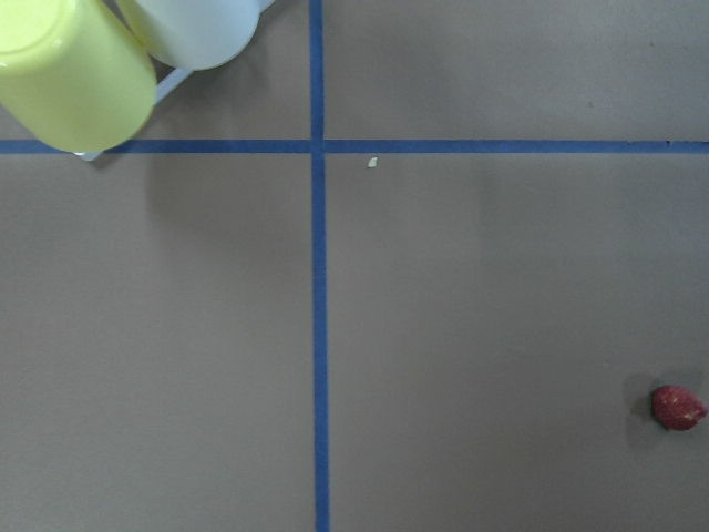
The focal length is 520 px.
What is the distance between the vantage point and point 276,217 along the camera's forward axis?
35.8 centimetres

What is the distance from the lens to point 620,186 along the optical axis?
1.251 feet

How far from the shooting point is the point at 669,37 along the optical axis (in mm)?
394

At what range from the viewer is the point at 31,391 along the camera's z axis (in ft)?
1.102

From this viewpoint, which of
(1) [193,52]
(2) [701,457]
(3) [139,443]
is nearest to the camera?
(1) [193,52]

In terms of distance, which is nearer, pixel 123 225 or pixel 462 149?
pixel 123 225

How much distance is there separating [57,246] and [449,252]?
0.267 m

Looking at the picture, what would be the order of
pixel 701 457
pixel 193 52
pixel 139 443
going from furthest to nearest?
1. pixel 701 457
2. pixel 139 443
3. pixel 193 52

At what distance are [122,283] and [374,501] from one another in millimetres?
225

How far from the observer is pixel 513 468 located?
1.177ft

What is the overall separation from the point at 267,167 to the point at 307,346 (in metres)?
0.127

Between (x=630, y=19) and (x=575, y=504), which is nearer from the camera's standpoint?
(x=575, y=504)

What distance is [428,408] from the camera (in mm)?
357

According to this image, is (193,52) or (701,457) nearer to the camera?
(193,52)

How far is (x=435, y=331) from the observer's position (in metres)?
0.361

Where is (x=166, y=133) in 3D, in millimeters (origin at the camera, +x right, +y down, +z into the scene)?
(-130, -94, 356)

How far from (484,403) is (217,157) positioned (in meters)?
0.253

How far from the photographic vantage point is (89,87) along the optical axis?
229 mm

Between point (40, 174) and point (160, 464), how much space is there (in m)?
0.210

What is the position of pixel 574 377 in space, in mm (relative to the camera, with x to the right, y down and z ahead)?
(156, 77, 367)

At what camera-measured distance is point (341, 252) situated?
36.0 centimetres

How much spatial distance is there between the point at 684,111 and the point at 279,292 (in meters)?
0.333

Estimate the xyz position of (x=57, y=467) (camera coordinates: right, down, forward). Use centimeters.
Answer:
(-19.4, 12.9, 33.4)
